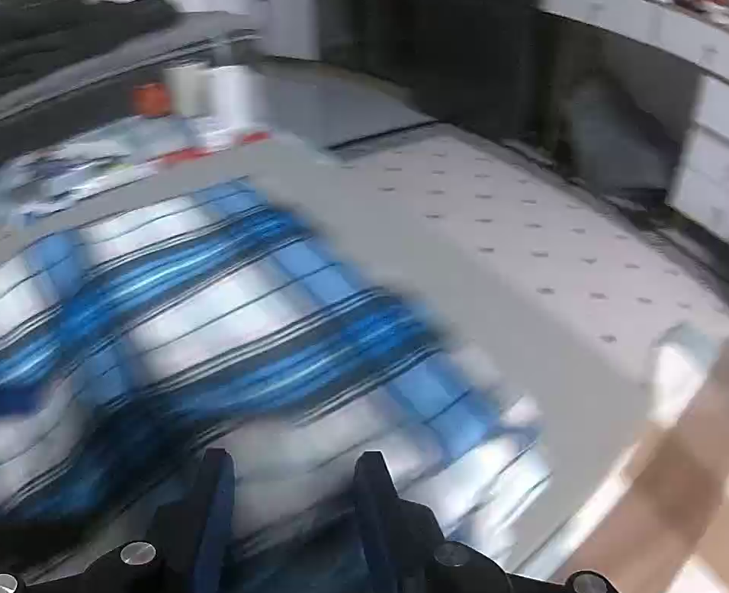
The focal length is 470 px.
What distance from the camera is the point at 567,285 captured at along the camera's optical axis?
1.068m

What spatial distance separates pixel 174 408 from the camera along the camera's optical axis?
15.4cm

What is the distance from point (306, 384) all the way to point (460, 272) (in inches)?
6.47

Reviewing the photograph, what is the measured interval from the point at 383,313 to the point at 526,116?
62.98 inches

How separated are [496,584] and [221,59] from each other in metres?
1.356

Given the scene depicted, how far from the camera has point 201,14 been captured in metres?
1.340

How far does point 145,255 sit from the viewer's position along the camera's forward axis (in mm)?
221

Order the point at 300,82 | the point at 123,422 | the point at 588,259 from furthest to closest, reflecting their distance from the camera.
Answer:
the point at 300,82 > the point at 588,259 > the point at 123,422

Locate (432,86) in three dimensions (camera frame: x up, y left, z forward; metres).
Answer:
(0.830, -0.292, 1.724)

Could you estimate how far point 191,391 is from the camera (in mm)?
161

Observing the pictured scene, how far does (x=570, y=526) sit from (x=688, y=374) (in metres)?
0.194

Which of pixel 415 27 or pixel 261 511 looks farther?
pixel 415 27

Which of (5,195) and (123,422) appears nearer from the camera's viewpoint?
(123,422)

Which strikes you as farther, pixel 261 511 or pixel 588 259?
pixel 588 259

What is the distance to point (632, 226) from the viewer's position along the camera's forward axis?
130.9 centimetres

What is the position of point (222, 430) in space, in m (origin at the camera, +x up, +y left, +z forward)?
(-0.045, 0.048, 0.149)

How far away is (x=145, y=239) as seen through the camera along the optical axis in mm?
231

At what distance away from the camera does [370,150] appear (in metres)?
1.578

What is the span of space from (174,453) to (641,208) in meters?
1.586

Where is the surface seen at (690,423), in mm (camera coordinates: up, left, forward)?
(-81, -235, 264)

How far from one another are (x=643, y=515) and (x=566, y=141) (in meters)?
1.529

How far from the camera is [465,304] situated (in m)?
0.276

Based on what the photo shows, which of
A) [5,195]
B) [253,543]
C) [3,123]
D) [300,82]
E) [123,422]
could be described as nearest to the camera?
[253,543]
